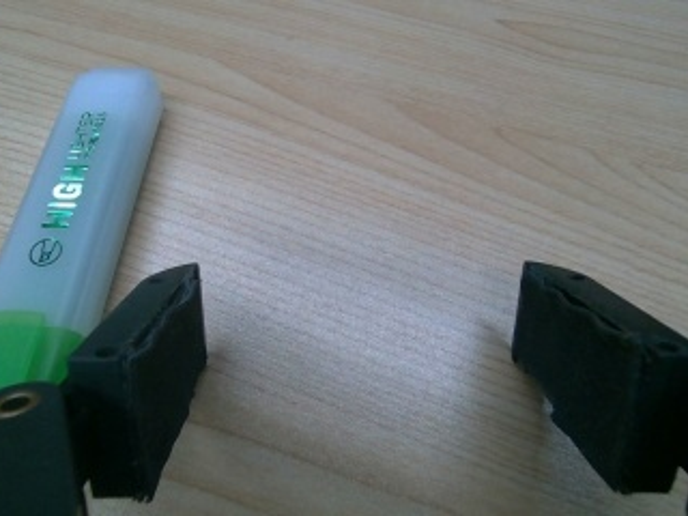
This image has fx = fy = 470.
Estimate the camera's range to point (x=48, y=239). 101 millimetres.
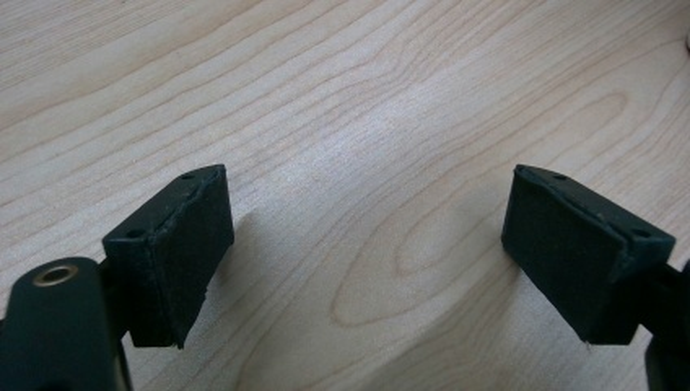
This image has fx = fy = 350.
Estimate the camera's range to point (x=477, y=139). 116 millimetres.
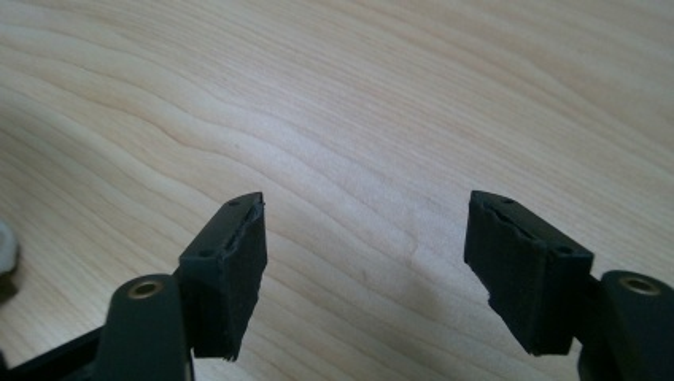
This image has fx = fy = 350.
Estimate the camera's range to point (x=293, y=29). 177 millimetres.
